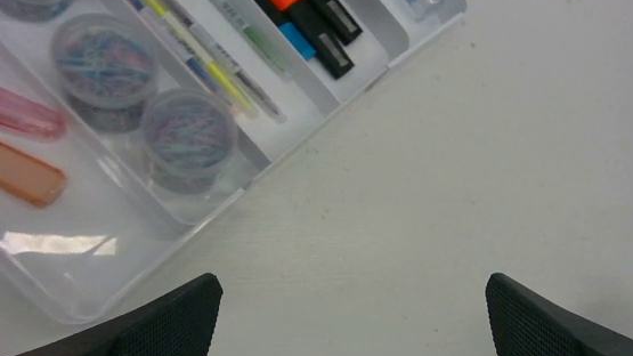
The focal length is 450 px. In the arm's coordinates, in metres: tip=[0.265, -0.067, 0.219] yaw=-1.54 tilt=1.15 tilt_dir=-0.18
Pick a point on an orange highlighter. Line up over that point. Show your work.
Orange highlighter: at (29, 178)
Where the gripper would land: (236, 325)
Gap right in the picture ≈ -0.140 m
Gap up in the picture ≈ 0.087 m
Picture right, in the arm's axes = (cos(yaw), sin(yaw)) = (cos(-1.54), sin(-1.54)) = (0.031, -1.000)
Picture up, in the arm's axes = (-sin(yaw), cos(yaw)) = (1.000, 0.031)
Move = gap right × picture right + gap up × picture up = -0.140 × (0.031, -1.000) + 0.087 × (1.000, 0.031) = (0.083, 0.143) m
Target = tip + move = (0.265, -0.067) + (0.083, 0.143) = (0.348, 0.076) m
Length of the move = √(0.083² + 0.143²) = 0.165 m
Already lined up (within 0.02 m)? 0.165 ≥ 0.02, so no
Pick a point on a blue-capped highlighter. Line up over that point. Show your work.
Blue-capped highlighter: at (287, 29)
Where the gripper would land: (236, 325)
Gap right in the picture ≈ 0.018 m
Gap up in the picture ≈ 0.246 m
Picture right, in the arm's axes = (cos(yaw), sin(yaw)) = (cos(-1.54), sin(-1.54)) = (0.031, -1.000)
Picture up, in the arm's axes = (-sin(yaw), cos(yaw)) = (1.000, 0.031)
Move = gap right × picture right + gap up × picture up = 0.018 × (0.031, -1.000) + 0.246 × (1.000, 0.031) = (0.247, -0.010) m
Target = tip + move = (0.265, -0.067) + (0.247, -0.010) = (0.512, -0.077) m
Length of the move = √(0.247² + (-0.010)²) = 0.247 m
Already lined up (within 0.02 m)? 0.247 ≥ 0.02, so no
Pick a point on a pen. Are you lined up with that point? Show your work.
Pen: at (226, 61)
Where the gripper would land: (236, 325)
Gap right in the picture ≈ -0.029 m
Gap up in the picture ≈ 0.207 m
Picture right, in the arm's axes = (cos(yaw), sin(yaw)) = (cos(-1.54), sin(-1.54)) = (0.031, -1.000)
Picture up, in the arm's axes = (-sin(yaw), cos(yaw)) = (1.000, 0.031)
Move = gap right × picture right + gap up × picture up = -0.029 × (0.031, -1.000) + 0.207 × (1.000, 0.031) = (0.206, 0.035) m
Target = tip + move = (0.265, -0.067) + (0.206, 0.035) = (0.471, -0.032) m
Length of the move = √(0.206² + 0.035²) = 0.209 m
Lined up (within 0.02 m)? 0.209 ≥ 0.02, so no
